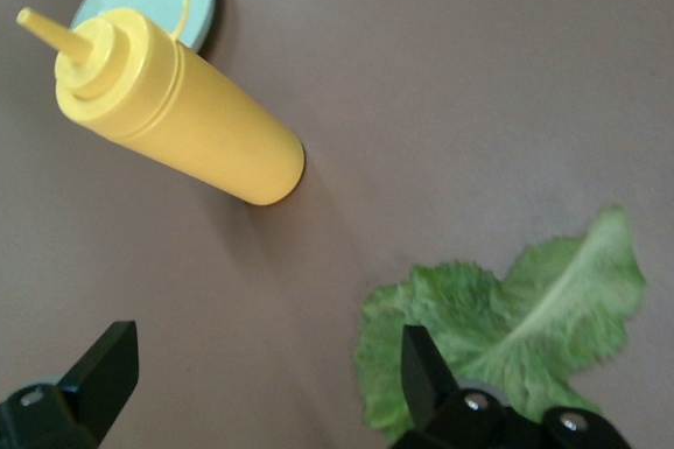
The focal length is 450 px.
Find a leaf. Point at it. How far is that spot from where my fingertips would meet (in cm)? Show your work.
Where the fingertips would meet: at (273, 335), depth ~ 16.4 cm
Leaf: at (519, 332), depth ~ 22.7 cm
Ahead = object depth - fingertip depth = 22.7 - 16.4 = 6.3 cm
Right of the fingertips ~ 12.0 cm
Down from the fingertips ~ 2.2 cm
Straight-line distance = sqrt(ahead**2 + right**2 + down**2) = sqrt(6.3**2 + 12.0**2 + 2.2**2) = 13.7 cm
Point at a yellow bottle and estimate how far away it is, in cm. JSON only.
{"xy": [133, 86], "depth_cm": 19.9}
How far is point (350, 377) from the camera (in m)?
0.277
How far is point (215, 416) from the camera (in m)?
0.308
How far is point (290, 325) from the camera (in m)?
0.304
